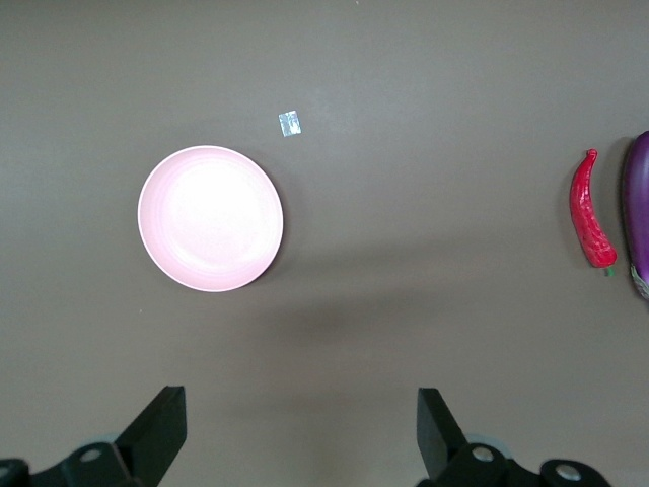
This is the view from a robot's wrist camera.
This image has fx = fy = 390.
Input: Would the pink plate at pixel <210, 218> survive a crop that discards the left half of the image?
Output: no
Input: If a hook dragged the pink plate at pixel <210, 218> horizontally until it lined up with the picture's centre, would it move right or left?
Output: right
